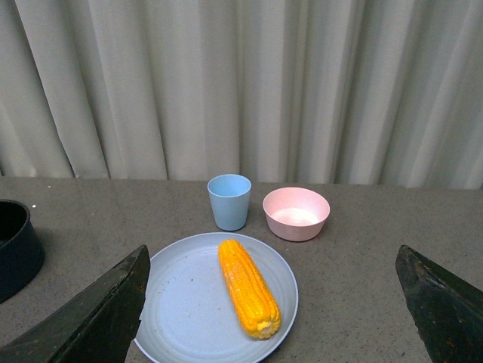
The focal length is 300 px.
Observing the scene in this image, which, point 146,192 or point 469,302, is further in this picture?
point 146,192

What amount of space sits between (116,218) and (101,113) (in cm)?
22.6

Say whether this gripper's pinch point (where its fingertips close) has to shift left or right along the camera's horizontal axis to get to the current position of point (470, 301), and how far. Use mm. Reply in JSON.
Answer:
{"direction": "right", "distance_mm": 47}

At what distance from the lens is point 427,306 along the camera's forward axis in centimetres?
8.4

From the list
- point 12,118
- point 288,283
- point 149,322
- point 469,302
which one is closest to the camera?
point 469,302

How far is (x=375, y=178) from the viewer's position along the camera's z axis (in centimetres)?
70.5

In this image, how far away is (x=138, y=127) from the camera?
0.618m

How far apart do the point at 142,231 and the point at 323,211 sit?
332 mm

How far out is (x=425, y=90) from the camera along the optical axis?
596mm

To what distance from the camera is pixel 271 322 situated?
352mm

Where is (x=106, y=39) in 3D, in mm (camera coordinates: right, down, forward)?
(-234, -253, 517)

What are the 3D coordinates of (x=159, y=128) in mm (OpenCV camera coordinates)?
(-177, -123, 647)

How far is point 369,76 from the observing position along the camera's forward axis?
59.7 centimetres

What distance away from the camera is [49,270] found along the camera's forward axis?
0.472 metres

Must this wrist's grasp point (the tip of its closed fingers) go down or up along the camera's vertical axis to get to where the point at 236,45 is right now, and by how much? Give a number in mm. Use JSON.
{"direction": "up", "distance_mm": 283}

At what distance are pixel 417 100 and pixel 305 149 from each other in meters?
0.247

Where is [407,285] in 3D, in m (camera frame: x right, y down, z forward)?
(0.052, 0.031, 0.093)

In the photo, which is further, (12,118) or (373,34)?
(12,118)

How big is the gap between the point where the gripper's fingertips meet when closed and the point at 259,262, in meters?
0.374

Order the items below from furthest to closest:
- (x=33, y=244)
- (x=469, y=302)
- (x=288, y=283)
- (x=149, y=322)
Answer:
(x=33, y=244) → (x=288, y=283) → (x=149, y=322) → (x=469, y=302)

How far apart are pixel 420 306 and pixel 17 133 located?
0.780 metres

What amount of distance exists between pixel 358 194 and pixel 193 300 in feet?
1.402

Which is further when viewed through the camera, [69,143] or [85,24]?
[69,143]

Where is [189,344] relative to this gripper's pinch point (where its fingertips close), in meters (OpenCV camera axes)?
(-0.071, 0.171, 0.261)

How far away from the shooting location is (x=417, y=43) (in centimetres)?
56.6

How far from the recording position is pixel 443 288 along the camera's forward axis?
0.078 m

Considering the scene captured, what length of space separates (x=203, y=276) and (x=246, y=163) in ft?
1.049
